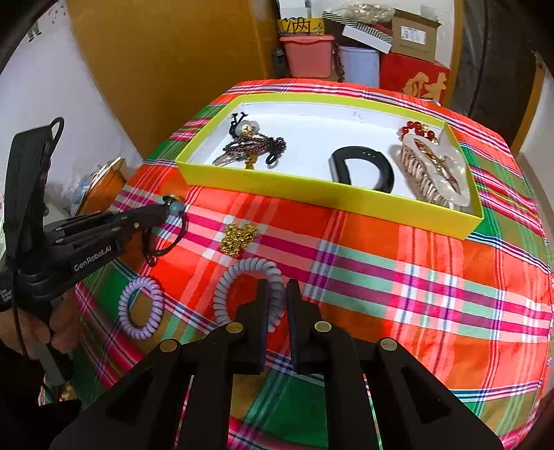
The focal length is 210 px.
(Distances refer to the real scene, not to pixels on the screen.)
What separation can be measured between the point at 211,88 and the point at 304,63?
400 mm

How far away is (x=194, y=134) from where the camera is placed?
0.884 feet

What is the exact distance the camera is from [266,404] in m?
0.10

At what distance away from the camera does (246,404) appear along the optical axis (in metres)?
0.10

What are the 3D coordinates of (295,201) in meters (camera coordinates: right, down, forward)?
(0.016, -0.026, 0.175)

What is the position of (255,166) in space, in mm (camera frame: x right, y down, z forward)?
(-20, -65, 203)

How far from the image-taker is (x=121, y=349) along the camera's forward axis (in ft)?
0.41

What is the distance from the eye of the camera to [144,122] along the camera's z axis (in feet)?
2.54

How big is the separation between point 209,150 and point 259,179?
0.10 metres

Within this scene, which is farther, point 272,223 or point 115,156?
point 115,156

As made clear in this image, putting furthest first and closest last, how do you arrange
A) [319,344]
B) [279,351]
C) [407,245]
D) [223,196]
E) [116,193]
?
1. [116,193]
2. [223,196]
3. [407,245]
4. [279,351]
5. [319,344]

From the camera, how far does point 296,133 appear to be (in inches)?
8.82

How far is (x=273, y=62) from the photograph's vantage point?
0.61 meters

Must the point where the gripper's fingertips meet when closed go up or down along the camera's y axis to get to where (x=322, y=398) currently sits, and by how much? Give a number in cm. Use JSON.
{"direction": "down", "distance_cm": 6.2}

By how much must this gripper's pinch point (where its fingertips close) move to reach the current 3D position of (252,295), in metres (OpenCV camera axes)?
(-0.017, 0.006, 0.011)

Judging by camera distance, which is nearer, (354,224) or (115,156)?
(354,224)

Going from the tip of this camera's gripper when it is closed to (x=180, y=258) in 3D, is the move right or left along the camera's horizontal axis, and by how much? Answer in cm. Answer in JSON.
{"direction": "left", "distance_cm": 8.0}

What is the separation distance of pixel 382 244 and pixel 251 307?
106 mm

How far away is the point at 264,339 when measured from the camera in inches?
2.92

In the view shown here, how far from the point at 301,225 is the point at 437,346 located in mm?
137

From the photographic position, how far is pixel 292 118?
244 millimetres

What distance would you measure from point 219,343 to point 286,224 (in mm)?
113

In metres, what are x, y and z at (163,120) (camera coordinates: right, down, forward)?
(-0.505, -0.505, 0.765)

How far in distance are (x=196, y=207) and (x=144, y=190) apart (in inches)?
3.71

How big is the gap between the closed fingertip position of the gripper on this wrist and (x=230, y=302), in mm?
36

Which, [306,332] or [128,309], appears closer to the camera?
[306,332]

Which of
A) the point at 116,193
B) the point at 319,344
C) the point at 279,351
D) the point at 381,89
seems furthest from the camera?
the point at 116,193
